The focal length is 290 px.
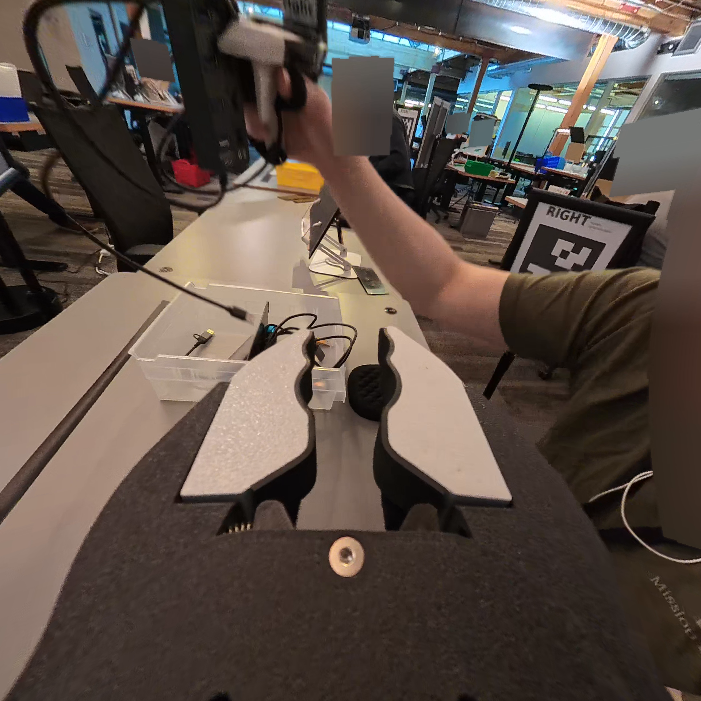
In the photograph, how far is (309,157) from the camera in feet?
1.124

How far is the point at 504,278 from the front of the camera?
0.403m

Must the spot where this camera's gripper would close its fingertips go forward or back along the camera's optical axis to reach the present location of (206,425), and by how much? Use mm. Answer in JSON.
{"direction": "back", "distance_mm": 66}

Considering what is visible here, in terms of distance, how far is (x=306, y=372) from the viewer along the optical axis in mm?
98

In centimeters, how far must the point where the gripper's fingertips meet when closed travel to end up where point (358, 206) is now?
28.9

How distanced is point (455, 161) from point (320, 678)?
5.648 metres

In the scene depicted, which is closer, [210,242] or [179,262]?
[179,262]

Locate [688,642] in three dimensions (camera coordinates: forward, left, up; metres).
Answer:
(0.223, -0.256, -0.221)

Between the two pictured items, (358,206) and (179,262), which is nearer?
(358,206)

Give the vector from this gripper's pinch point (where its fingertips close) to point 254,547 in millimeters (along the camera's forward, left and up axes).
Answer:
(-94, 15, -42)

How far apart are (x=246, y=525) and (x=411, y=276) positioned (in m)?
0.396

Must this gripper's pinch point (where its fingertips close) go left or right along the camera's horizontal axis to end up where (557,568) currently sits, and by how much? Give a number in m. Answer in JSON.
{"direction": "right", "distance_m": 0.037}

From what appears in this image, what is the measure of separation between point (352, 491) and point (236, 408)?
1.141 ft

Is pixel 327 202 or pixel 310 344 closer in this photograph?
pixel 310 344

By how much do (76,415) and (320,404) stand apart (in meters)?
0.340

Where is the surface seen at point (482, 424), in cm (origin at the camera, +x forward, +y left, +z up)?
(8.0, -3.6, -2.0)

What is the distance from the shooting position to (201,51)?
0.199m

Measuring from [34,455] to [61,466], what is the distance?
40 millimetres

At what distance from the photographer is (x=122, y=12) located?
429.6cm

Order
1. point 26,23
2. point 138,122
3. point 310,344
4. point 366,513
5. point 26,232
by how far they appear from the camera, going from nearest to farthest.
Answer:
point 310,344
point 26,23
point 366,513
point 26,232
point 138,122

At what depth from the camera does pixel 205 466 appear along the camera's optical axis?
6.7 cm

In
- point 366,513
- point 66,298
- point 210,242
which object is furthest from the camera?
point 66,298

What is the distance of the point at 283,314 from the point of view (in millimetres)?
601

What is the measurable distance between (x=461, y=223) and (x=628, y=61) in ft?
13.777

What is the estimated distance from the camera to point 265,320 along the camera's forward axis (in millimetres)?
571

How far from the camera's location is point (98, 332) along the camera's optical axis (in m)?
0.550

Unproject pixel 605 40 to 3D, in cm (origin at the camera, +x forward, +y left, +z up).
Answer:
(451.2, -391.3, 475.9)
